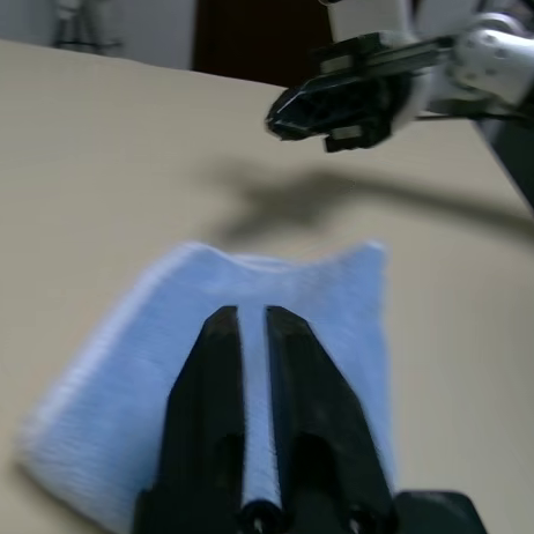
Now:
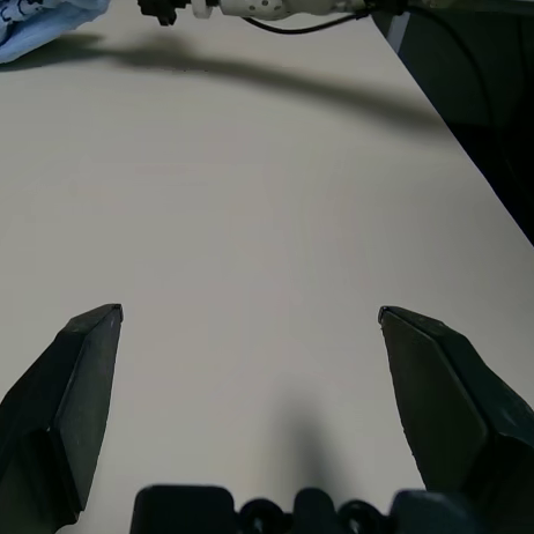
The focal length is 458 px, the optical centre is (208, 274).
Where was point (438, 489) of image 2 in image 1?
on the gripper
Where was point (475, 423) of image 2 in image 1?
on the gripper
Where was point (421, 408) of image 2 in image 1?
on the gripper
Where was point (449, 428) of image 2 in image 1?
on the gripper
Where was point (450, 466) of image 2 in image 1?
on the gripper
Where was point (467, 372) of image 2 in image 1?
on the gripper
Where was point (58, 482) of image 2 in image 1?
on the gripper
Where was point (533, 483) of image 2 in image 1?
on the gripper
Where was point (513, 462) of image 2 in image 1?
on the gripper
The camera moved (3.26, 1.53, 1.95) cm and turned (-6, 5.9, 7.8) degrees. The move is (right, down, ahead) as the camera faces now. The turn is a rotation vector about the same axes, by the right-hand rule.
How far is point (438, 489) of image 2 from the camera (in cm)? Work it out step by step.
In image 1: it moves with the camera, so can't triangulate
Depth by eye ≈ 8.9 cm
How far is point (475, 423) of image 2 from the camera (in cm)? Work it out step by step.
In image 1: it moves with the camera, so can't triangulate
Depth by eye ≈ 7.7 cm
